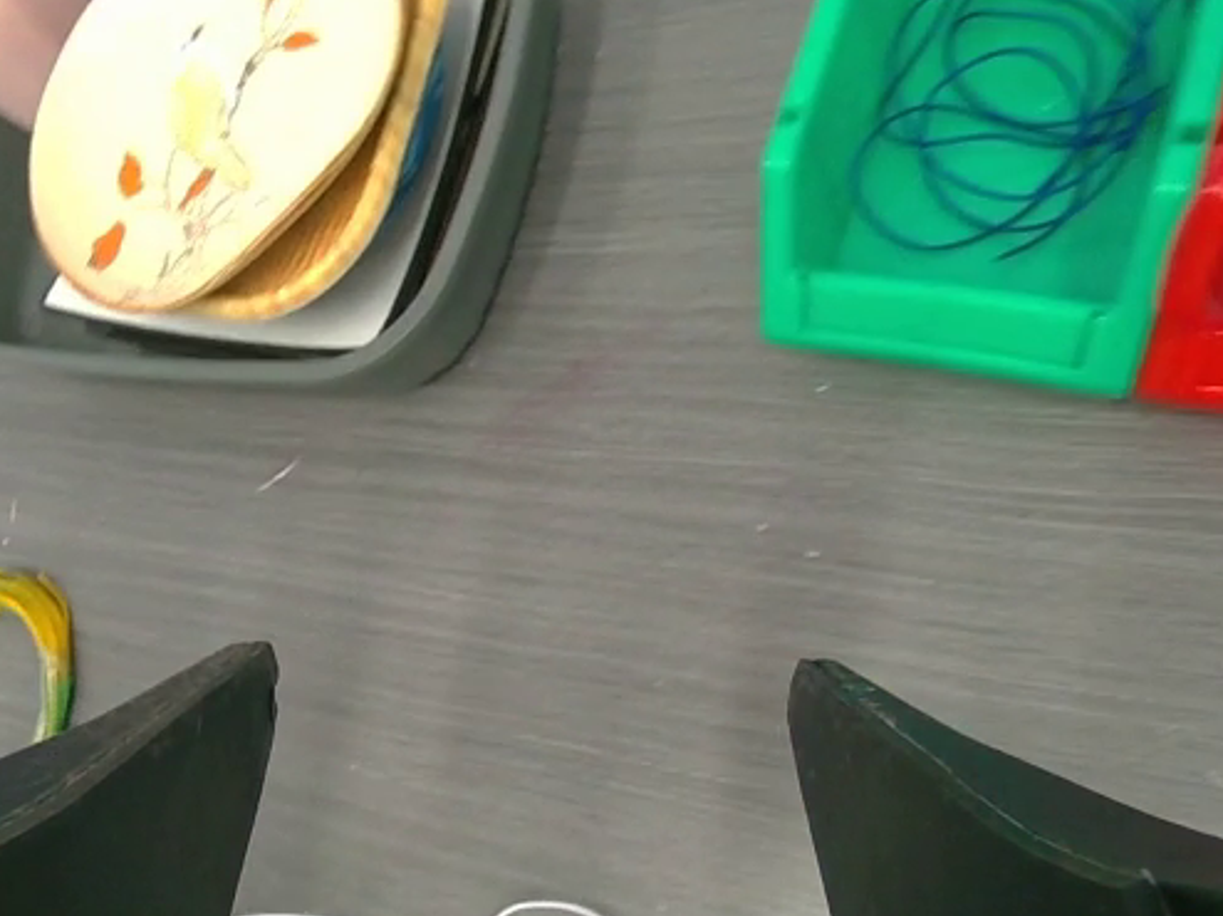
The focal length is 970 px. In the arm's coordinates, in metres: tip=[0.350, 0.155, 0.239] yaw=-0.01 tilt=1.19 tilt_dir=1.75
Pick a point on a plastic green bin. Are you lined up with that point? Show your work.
Plastic green bin: at (1055, 313)
Spot straight below the gripper: (794, 771)
Offset right in the picture ≈ 0.097 m
Offset up in the picture ≈ 0.132 m
Picture right, in the arm's axes = (cos(yaw), sin(yaw)) = (cos(-0.01), sin(-0.01)) = (1.000, -0.010)
Picture up, in the arm's axes = (-sin(yaw), cos(yaw)) = (0.010, 1.000)
Move = offset right × picture right + offset up × picture up = 0.097 × (1.000, -0.010) + 0.132 × (0.010, 1.000) = (0.098, 0.131) m
Goal = tip + move = (0.350, 0.155) + (0.098, 0.131) = (0.448, 0.286) m
Length of the move = √(0.098² + 0.131²) = 0.164 m
Lined up (within 0.02 m)? 0.164 ≥ 0.02, so no
